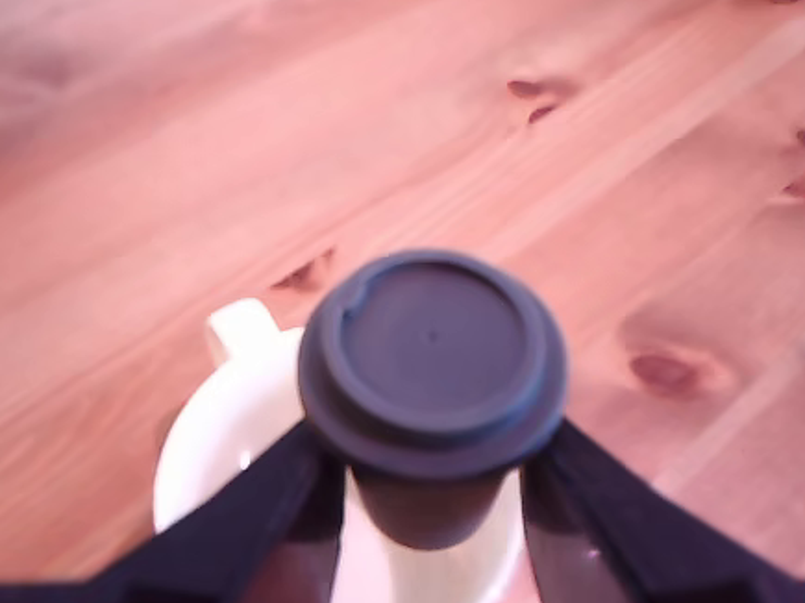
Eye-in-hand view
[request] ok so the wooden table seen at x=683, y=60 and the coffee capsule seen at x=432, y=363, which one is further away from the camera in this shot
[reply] the wooden table
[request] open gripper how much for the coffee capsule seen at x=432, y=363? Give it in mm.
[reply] about 35 mm
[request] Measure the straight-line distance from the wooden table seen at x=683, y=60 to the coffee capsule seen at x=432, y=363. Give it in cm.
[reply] about 34.1 cm
